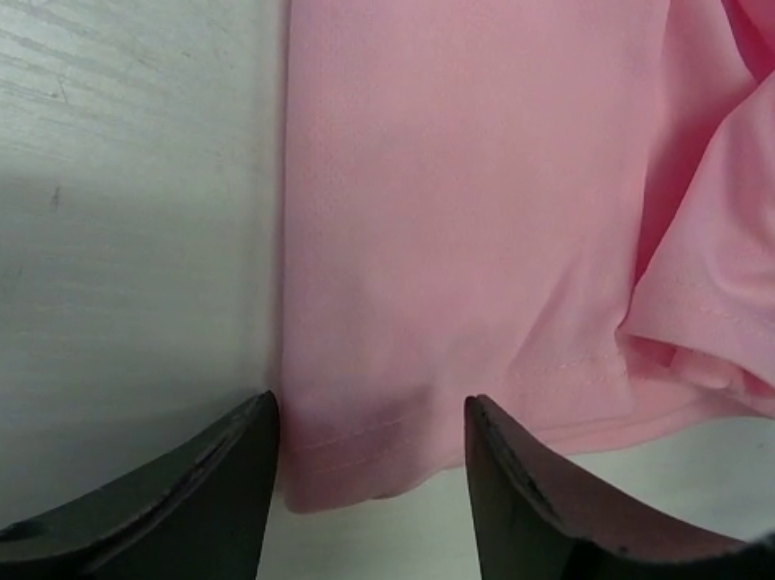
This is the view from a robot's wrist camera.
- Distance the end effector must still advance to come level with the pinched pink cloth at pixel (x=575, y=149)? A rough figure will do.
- 0.07 m.
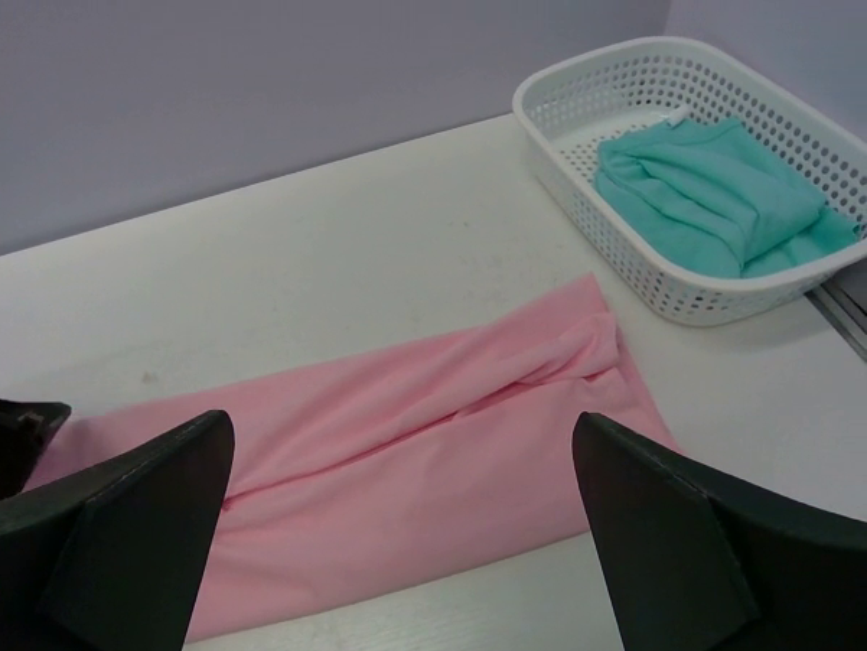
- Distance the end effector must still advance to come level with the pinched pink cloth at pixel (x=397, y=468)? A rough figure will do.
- 0.14 m.
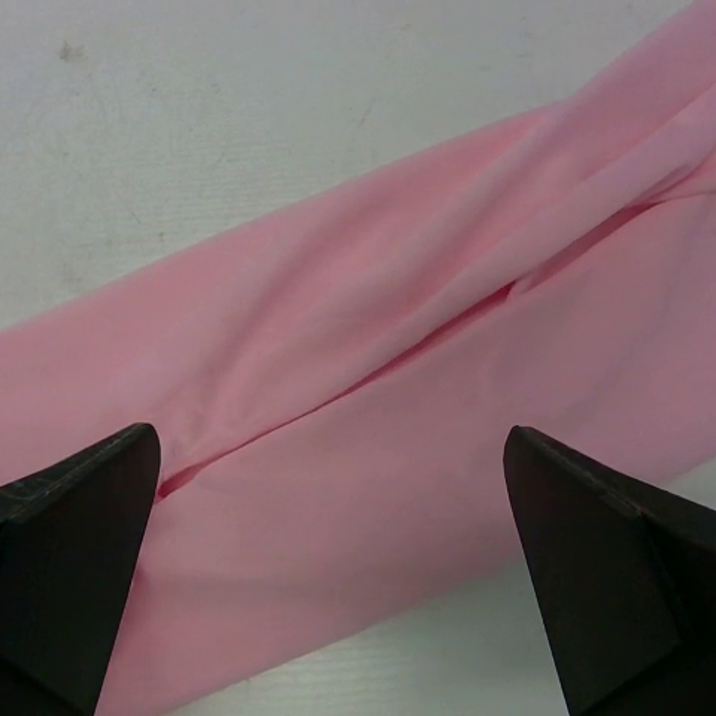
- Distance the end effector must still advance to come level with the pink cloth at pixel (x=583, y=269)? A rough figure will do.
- 0.15 m.
